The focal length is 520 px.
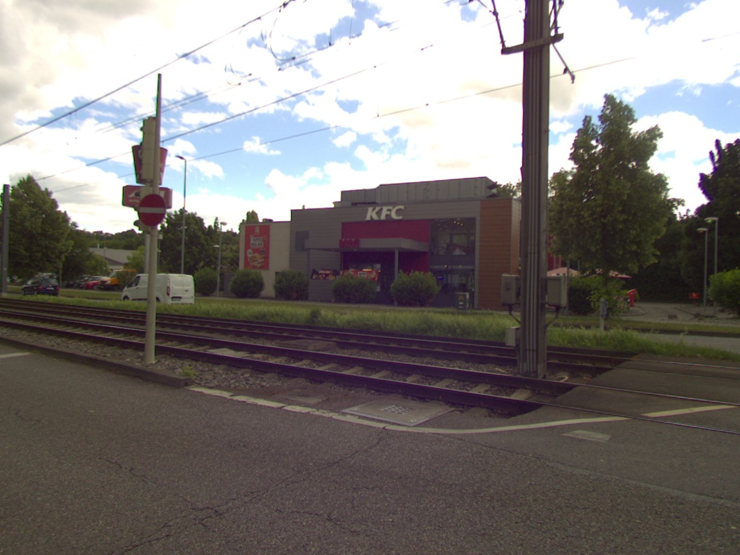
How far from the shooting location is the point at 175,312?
2060cm

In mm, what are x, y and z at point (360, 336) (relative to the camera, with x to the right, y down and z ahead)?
(-271, 1545, 13868)

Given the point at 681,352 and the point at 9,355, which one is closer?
the point at 9,355

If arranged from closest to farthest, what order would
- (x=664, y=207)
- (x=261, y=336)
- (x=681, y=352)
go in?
1. (x=681, y=352)
2. (x=261, y=336)
3. (x=664, y=207)

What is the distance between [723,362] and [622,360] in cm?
159

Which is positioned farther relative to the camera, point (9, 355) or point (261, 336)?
point (261, 336)

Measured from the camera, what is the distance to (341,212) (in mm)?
43401

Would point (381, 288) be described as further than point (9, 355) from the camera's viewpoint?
Yes

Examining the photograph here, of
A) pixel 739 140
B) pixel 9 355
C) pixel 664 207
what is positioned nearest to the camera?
pixel 9 355

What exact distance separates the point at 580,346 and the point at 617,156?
1301 cm

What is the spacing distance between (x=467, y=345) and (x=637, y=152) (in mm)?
13989

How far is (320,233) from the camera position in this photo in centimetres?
4426

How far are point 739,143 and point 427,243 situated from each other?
27471 millimetres

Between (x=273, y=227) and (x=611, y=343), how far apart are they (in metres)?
38.8

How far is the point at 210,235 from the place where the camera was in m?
57.1

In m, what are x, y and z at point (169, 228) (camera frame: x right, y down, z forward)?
(-21.08, -4.94, 53.55)

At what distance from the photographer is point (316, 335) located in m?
12.7

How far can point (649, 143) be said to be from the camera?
21045 millimetres

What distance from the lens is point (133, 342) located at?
36.6 feet

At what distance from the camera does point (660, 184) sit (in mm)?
21492

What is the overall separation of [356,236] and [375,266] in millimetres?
2950

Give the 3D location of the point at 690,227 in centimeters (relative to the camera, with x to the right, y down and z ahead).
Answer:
(2665, -404, 4377)

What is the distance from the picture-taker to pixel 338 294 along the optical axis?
35.3 metres
